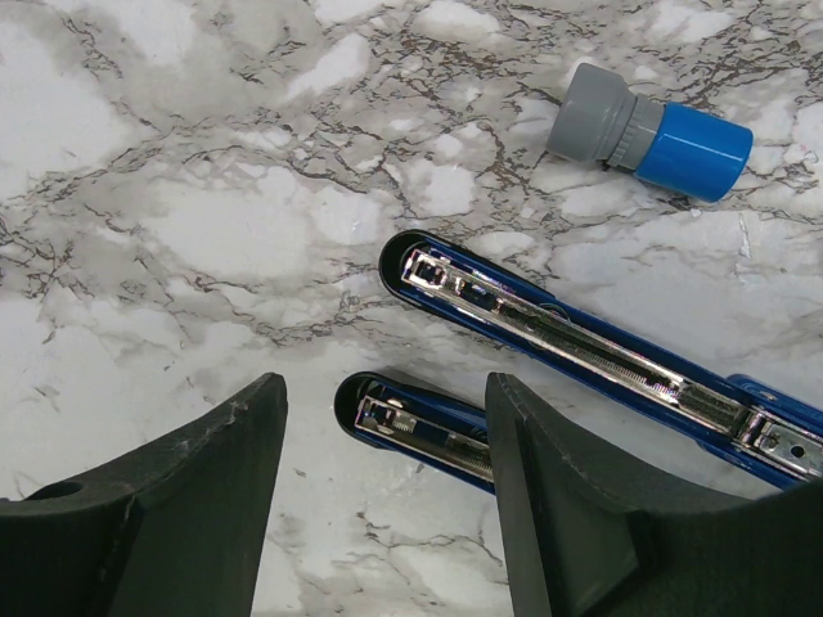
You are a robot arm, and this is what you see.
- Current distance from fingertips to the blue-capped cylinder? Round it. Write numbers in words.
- Thirteen centimetres
